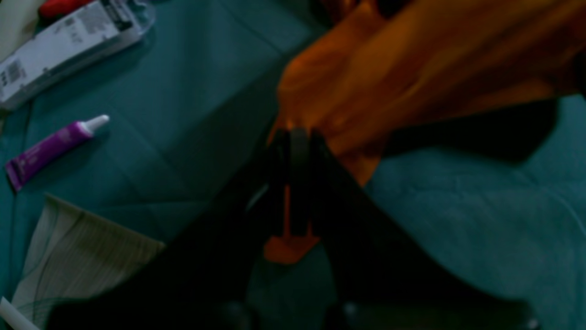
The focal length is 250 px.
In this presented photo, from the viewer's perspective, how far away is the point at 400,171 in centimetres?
20.4

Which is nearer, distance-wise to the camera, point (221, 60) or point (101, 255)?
point (101, 255)

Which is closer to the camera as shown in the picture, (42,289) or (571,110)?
(42,289)

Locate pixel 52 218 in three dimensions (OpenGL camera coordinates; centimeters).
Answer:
(-16.8, -3.5, -16.8)

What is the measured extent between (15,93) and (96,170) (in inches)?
3.57

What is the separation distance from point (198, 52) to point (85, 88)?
0.324 feet

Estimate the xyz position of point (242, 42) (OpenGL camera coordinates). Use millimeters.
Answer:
(-51, 114, -226)

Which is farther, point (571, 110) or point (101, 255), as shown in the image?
point (571, 110)

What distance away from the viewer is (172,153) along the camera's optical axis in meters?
0.197

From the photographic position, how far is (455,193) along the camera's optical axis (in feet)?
0.662

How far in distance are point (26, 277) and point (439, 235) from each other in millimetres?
296

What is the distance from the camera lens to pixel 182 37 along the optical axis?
0.225 metres

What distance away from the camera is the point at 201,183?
19.3cm

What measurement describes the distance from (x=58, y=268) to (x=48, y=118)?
0.120m

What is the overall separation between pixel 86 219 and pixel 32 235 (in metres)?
0.047

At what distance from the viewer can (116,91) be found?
0.684 feet

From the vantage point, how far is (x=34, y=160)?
0.588 feet

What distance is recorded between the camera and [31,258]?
0.166m

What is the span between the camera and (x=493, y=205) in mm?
201

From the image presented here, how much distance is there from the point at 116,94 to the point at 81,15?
0.075 meters

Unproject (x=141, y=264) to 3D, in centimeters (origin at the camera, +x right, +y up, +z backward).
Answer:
(-10.9, -6.7, -17.2)
